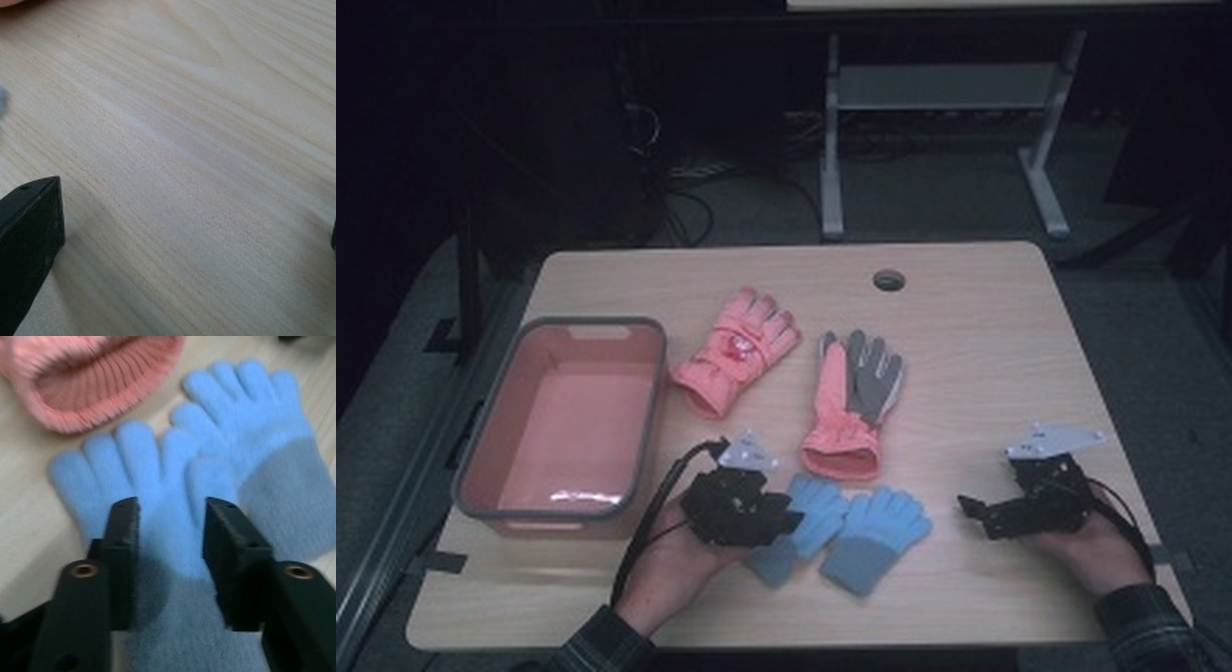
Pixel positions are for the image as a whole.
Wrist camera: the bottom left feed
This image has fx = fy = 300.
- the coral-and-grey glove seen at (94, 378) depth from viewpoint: 14.2 cm
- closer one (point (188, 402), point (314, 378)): point (188, 402)
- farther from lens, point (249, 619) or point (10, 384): point (10, 384)
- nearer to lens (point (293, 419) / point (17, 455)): point (17, 455)
